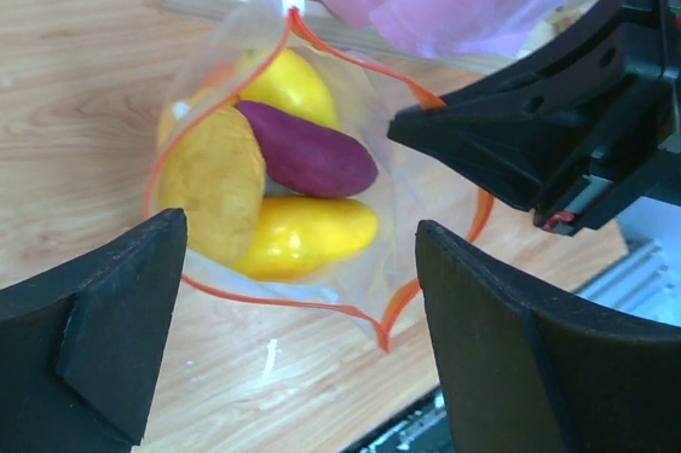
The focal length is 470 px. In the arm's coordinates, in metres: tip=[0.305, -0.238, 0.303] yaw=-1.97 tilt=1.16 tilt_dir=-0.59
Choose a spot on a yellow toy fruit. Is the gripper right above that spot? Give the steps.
Yellow toy fruit: at (306, 234)
Going straight down, the gripper lands at: (217, 247)
Error right in the picture ≈ 0.063 m
Error up in the picture ≈ 0.013 m
Picture right, in the arm's axes = (cos(yaw), sin(yaw)) = (cos(-1.97), sin(-1.97)) = (-0.389, -0.921)
Picture up, in the arm's axes = (-sin(yaw), cos(yaw)) = (0.921, -0.389)
Move = error right * picture right + error up * picture up = 0.063 * (-0.389, -0.921) + 0.013 * (0.921, -0.389) = (-0.013, -0.063) m
Target = tip + move = (0.305, -0.238) + (-0.013, -0.063) = (0.292, -0.301) m
Length of the move = sqrt((-0.013)^2 + (-0.063)^2) = 0.064 m
Lined up (within 0.02 m)? 0.064 >= 0.02, so no
